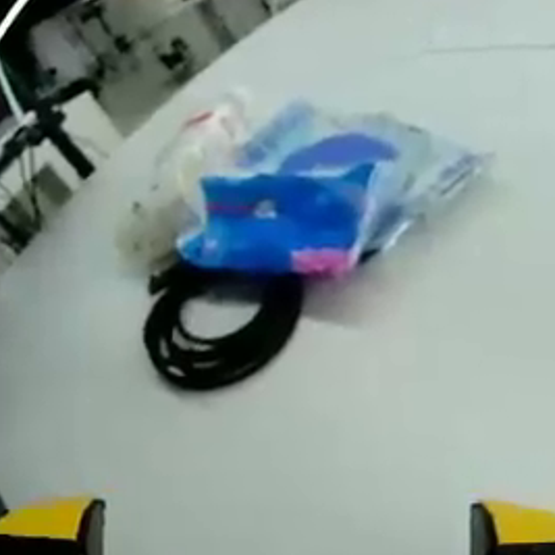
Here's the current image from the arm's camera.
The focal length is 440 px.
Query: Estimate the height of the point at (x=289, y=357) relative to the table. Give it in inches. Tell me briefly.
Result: Its height is 0.0 inches.
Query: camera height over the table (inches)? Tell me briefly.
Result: It's 6.8 inches up.
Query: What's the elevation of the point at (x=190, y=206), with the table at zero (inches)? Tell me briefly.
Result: It's 2.0 inches up.
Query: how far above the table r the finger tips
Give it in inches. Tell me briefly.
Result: The drop is 2.0 inches.
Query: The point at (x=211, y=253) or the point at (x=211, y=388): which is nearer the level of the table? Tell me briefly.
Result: It's the point at (x=211, y=388).
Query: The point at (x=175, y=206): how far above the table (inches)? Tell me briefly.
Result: Its height is 2.1 inches.
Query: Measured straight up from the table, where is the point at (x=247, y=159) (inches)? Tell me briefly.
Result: Its height is 0.8 inches.
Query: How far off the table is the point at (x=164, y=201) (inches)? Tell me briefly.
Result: It's 2.3 inches up.
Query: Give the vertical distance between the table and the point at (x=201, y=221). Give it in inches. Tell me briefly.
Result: Its height is 1.5 inches.
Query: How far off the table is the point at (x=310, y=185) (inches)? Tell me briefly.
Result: It's 1.6 inches up.
